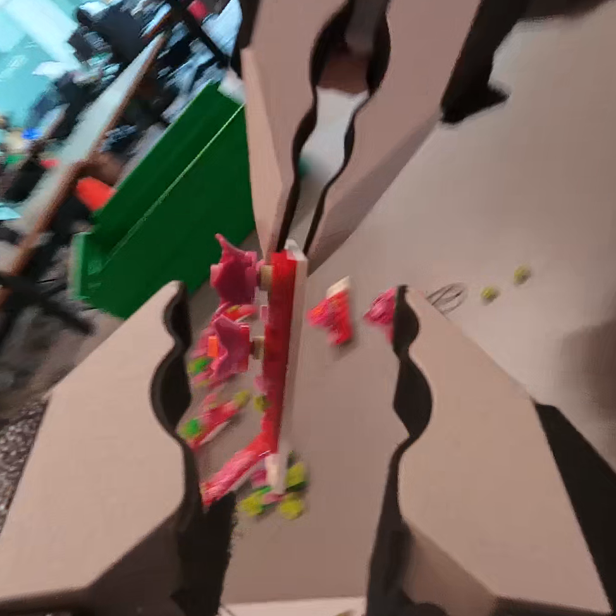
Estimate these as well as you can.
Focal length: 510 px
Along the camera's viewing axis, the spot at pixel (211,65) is 437 cm out.
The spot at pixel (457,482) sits 8 cm from the camera.
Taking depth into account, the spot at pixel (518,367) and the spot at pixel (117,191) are 59 cm apart.
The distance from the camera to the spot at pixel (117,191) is 70 cm.
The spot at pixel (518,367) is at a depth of 27 cm.
